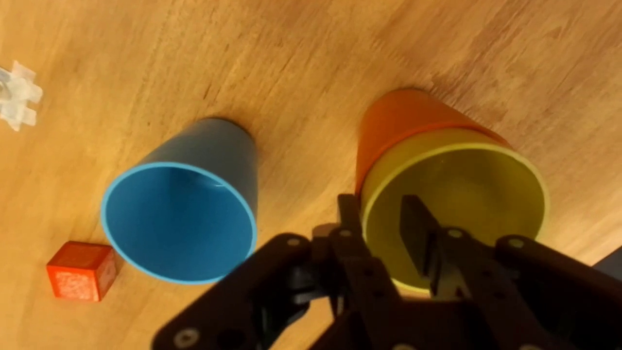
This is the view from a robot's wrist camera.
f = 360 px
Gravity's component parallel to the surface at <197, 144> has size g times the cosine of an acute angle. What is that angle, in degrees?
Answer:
9°
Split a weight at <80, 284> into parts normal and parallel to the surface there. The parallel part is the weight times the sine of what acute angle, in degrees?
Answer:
2°
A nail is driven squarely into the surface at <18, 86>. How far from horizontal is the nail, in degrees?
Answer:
87°
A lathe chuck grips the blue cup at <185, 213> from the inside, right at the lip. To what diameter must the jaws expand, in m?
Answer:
0.072 meters
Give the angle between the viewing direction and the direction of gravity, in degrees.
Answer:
31°
